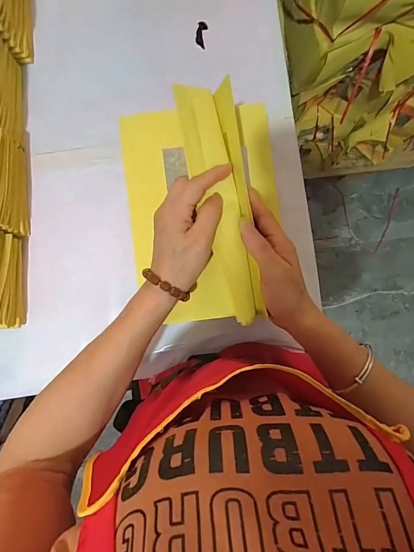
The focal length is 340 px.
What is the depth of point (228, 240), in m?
0.305
